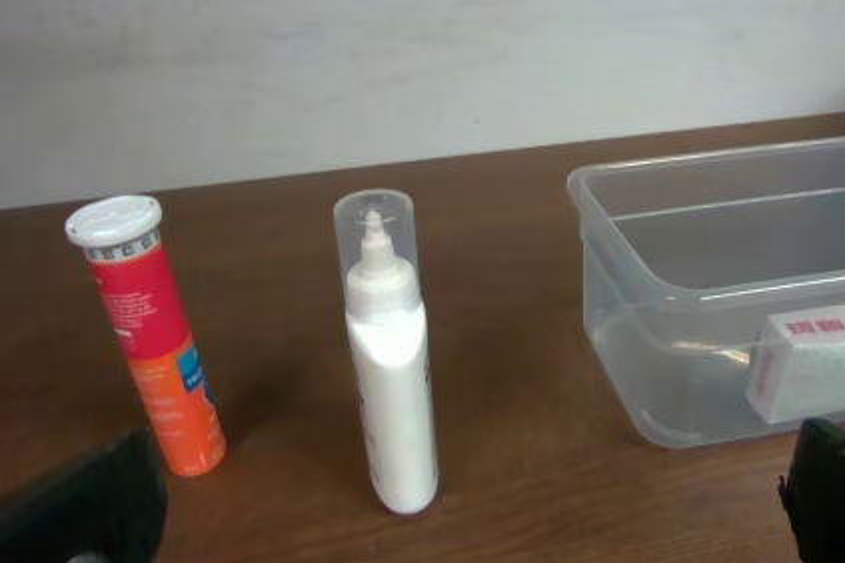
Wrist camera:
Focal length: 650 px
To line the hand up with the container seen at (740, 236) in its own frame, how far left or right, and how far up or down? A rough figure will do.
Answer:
right 160 mm, down 108 mm
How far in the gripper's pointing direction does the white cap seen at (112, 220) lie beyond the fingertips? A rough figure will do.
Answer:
155 mm
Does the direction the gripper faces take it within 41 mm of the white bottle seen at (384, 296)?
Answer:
no
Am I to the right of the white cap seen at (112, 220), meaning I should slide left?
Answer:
yes
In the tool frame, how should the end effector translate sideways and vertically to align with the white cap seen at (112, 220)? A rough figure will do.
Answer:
left 142 mm, down 35 mm
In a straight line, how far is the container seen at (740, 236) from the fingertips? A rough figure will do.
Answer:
346 mm
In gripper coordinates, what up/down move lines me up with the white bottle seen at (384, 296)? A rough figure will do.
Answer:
down 55 mm
